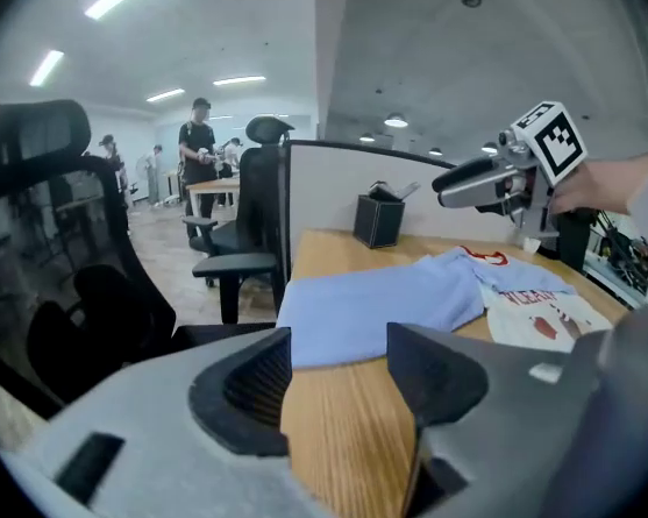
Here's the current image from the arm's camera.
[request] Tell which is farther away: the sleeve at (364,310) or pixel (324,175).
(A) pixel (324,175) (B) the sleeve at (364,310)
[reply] (A) pixel (324,175)
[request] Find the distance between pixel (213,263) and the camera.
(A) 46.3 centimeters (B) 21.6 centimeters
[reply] (A) 46.3 centimeters
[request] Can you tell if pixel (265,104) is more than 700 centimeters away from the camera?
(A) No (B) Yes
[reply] (A) No
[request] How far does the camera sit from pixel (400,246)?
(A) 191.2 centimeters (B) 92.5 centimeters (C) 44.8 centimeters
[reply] (C) 44.8 centimeters
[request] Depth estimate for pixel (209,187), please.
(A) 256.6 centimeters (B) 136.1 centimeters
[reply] (B) 136.1 centimeters
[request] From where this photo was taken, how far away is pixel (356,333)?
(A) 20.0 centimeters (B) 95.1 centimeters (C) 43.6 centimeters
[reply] (A) 20.0 centimeters
